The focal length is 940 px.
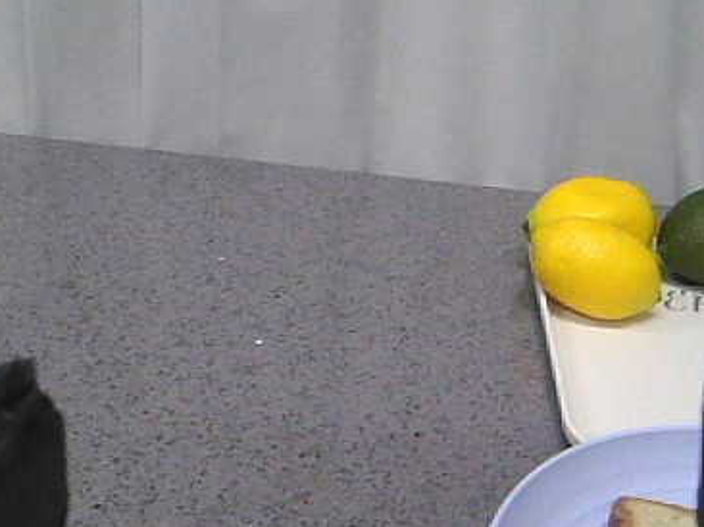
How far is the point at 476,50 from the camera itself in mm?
704

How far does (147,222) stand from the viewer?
2.099ft

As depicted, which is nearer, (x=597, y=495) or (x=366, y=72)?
(x=597, y=495)

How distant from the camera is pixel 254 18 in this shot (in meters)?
0.701

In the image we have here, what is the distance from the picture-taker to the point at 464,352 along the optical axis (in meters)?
0.519

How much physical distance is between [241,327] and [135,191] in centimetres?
20.3

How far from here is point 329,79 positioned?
722mm

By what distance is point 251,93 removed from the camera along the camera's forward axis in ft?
2.395

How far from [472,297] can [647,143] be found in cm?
24.5

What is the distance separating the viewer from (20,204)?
64.9cm

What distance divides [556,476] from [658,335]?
0.195 metres

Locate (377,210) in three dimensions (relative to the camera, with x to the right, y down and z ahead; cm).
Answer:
(1.9, -3.9, 69.3)

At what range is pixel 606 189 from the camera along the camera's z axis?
59.3 cm

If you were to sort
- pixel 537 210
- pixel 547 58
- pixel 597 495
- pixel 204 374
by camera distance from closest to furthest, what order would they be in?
pixel 597 495 < pixel 204 374 < pixel 537 210 < pixel 547 58

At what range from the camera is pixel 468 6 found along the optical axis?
2.261ft

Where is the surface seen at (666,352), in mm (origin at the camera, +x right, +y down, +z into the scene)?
(180, 51, 534)

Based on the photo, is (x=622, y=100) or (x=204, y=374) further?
(x=622, y=100)

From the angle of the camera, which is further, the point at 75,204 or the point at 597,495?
the point at 75,204

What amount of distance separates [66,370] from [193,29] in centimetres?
32.3

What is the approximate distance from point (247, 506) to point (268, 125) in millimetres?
404

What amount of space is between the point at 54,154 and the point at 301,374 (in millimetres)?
348

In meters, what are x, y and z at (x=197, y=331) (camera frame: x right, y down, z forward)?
(-0.084, 0.037, 0.519)

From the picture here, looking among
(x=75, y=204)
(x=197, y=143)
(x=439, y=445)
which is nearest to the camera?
(x=439, y=445)
